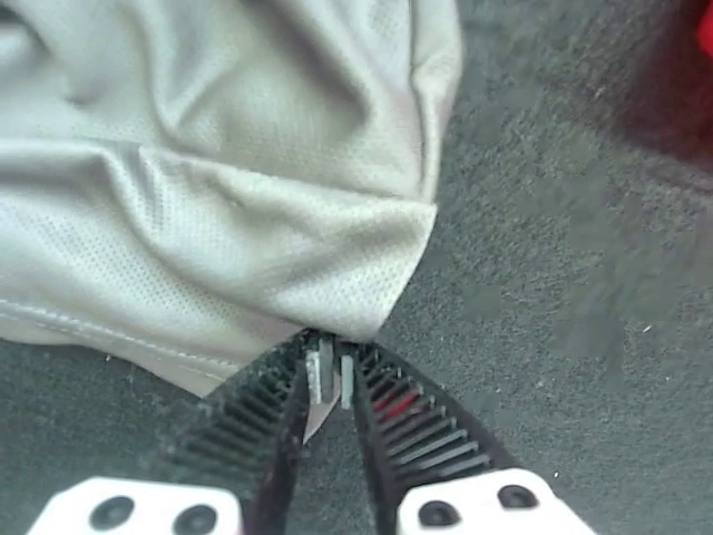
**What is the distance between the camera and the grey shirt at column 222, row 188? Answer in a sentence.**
From the lens, the grey shirt at column 222, row 188 is about 13.1 cm away.

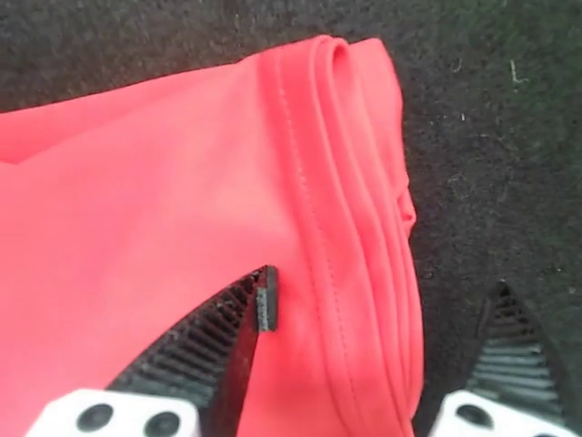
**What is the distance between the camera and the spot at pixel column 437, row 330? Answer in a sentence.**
From the lens, the spot at pixel column 437, row 330 is about 15.9 cm away.

